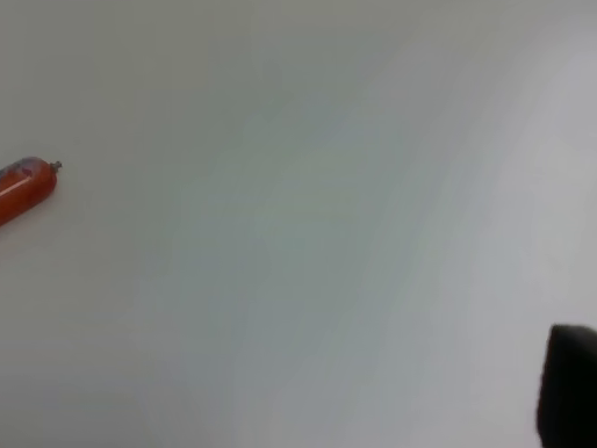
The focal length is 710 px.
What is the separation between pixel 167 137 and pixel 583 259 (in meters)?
0.282

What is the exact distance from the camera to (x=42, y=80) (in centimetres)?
52.1

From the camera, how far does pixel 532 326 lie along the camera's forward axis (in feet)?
1.364

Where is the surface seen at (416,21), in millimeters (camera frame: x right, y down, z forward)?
(92, -158, 564)

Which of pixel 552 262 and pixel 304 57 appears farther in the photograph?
pixel 304 57

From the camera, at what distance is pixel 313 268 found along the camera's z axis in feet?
1.428

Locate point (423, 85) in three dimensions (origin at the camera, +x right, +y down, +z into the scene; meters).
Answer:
(0.091, -0.101, 0.525)

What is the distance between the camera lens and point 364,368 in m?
0.399

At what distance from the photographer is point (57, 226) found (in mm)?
449

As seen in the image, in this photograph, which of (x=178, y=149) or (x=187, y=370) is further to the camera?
(x=178, y=149)

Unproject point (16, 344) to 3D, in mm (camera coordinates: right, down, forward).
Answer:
(-160, 68, 404)

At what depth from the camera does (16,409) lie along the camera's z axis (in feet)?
1.255

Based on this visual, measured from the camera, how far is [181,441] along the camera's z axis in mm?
374

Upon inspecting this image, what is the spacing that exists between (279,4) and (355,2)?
0.061m

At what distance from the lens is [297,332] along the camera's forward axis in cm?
41.1

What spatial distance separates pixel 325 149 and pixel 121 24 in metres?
0.198

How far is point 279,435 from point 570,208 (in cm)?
23.9

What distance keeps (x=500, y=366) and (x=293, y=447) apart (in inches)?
4.91

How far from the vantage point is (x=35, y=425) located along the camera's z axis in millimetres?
378

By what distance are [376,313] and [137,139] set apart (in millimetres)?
205

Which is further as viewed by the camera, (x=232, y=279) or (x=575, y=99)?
(x=575, y=99)
